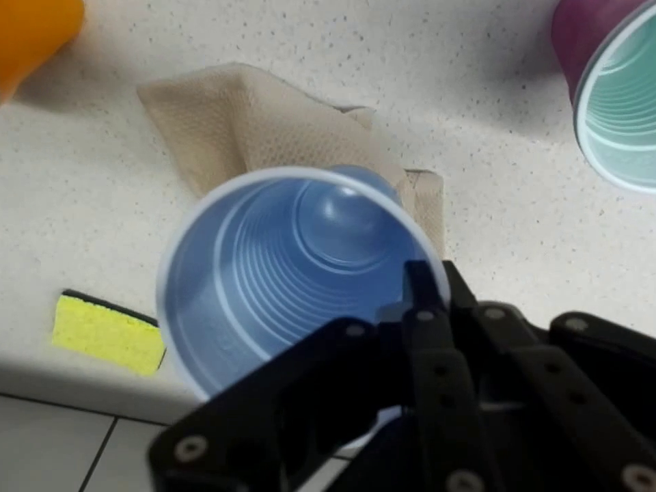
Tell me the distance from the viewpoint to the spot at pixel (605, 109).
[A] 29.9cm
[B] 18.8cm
[A]
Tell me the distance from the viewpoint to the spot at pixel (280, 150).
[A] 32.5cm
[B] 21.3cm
[A]
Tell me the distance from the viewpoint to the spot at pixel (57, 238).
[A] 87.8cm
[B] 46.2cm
[B]
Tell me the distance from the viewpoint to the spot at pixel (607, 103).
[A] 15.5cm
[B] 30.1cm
[B]
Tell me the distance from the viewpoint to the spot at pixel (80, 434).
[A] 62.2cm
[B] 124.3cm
[A]
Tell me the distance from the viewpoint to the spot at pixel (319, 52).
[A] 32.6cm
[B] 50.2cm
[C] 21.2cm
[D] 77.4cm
[A]
